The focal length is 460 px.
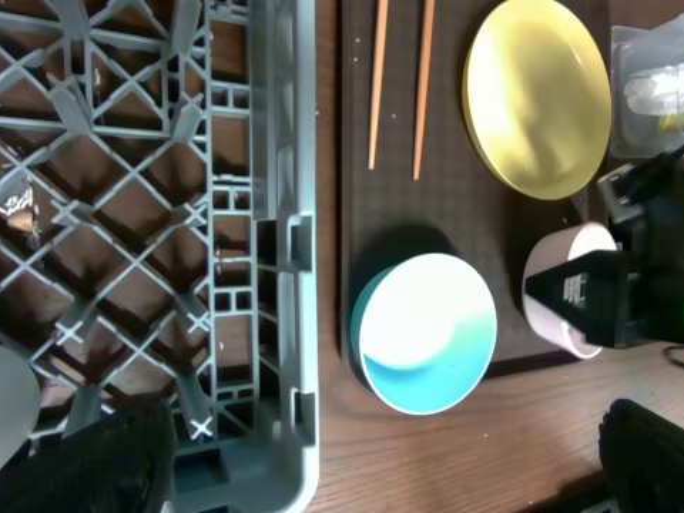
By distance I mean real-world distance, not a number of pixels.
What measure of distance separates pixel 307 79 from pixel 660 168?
0.23 meters

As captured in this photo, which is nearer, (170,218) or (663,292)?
(663,292)

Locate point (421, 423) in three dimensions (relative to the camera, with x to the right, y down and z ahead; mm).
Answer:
(69, 145, 396)

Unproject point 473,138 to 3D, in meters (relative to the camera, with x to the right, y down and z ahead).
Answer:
(0.114, -0.102, 0.391)

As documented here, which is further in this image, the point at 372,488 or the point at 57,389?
the point at 372,488

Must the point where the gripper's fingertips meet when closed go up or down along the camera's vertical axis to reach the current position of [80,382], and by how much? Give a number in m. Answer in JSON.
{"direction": "down", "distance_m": 0.042}

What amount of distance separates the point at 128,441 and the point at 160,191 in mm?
246

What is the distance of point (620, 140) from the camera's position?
1.558 feet

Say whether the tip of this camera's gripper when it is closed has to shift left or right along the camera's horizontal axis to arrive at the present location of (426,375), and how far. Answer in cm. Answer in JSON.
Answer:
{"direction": "right", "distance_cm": 6.1}

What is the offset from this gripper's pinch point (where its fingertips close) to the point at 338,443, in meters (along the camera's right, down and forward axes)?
(-0.011, 0.115, 0.273)

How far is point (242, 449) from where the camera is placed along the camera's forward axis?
0.31m

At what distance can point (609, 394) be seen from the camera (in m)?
0.49

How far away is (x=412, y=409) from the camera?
1.107 feet

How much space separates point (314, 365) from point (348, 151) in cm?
17.4

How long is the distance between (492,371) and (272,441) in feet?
0.73

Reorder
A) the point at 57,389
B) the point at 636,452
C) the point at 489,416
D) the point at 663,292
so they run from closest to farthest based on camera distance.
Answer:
1. the point at 636,452
2. the point at 663,292
3. the point at 57,389
4. the point at 489,416

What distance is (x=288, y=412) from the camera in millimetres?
274

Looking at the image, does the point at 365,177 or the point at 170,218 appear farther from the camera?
the point at 365,177

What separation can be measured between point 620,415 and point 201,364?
0.28 meters

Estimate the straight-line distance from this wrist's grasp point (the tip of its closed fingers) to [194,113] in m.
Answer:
0.19

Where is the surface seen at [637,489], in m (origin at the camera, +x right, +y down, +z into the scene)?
(0.053, 0.042, 0.078)

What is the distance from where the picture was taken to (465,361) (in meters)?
0.37

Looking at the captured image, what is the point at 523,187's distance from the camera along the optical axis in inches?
16.30

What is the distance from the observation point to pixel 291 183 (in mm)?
256

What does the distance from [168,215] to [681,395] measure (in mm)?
630

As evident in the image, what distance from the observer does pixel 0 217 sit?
27.9 centimetres

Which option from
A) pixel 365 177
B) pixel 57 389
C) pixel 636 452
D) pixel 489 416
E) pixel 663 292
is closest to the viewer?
pixel 636 452
